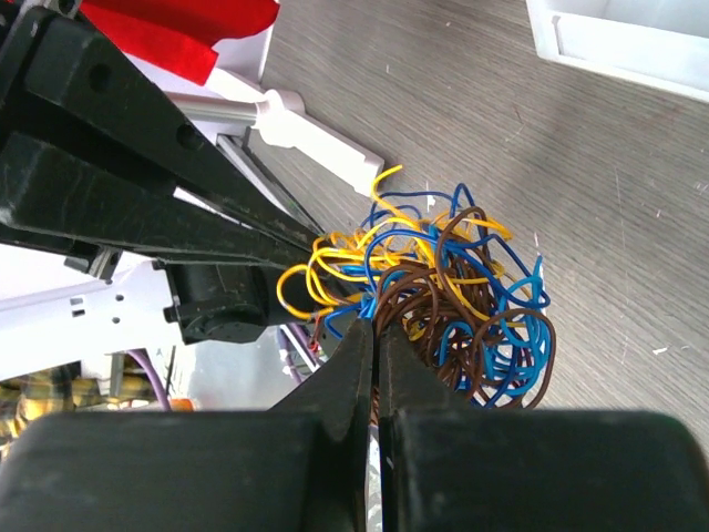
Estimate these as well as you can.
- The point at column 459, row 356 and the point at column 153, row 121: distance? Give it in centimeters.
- About 11.6 cm, straight-line.
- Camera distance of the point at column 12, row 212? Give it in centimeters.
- Around 12.2 cm.
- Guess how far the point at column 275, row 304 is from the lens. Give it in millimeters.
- 449 mm from the camera.
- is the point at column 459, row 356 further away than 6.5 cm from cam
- Yep
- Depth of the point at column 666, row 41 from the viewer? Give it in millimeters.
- It's roughly 194 mm from the lens.
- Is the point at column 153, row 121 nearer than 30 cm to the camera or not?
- Yep
